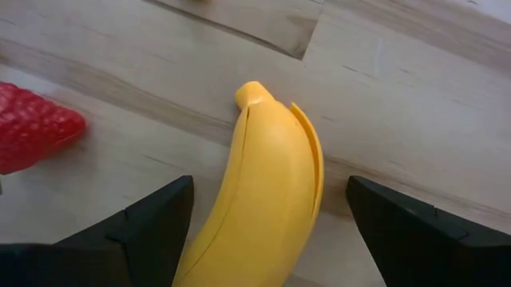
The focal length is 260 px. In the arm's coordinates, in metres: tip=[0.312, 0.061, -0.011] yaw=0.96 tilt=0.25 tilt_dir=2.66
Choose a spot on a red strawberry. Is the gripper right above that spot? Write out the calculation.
Red strawberry: pixel (33, 127)
Where the gripper would land: (279, 186)
Offset right in the image ~ -0.085 m
Offset up in the image ~ 0.026 m
Image right, in the arm's axes = (cos(yaw), sin(yaw)) = (cos(0.96), sin(0.96)) = (0.574, 0.819)
Image up, in the arm's axes = (-sin(yaw), cos(yaw)) = (-0.819, 0.574)
Move = offset right * image right + offset up * image up = -0.085 * (0.574, 0.819) + 0.026 * (-0.819, 0.574) = (-0.070, -0.055) m
New position = tip + move = (0.312, 0.061) + (-0.070, -0.055) = (0.242, 0.006) m
Length of the move = sqrt((-0.070)**2 + (-0.055)**2) = 0.089 m
Lined up (within 0.02 m)? 0.089 >= 0.02, so no
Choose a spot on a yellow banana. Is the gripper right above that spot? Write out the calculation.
Yellow banana: pixel (267, 202)
Where the gripper would land: (279, 186)
Offset right in the image ~ -0.006 m
Offset up in the image ~ 0.001 m
Image right, in the arm's axes = (cos(yaw), sin(yaw)) = (cos(0.96), sin(0.96)) = (0.574, 0.819)
Image up, in the arm's axes = (-sin(yaw), cos(yaw)) = (-0.819, 0.574)
Move = offset right * image right + offset up * image up = -0.006 * (0.574, 0.819) + 0.001 * (-0.819, 0.574) = (-0.004, -0.004) m
New position = tip + move = (0.312, 0.061) + (-0.004, -0.004) = (0.308, 0.057) m
Length of the move = sqrt((-0.004)**2 + (-0.004)**2) = 0.006 m
Lined up (within 0.02 m)? 0.006 < 0.02, so yes
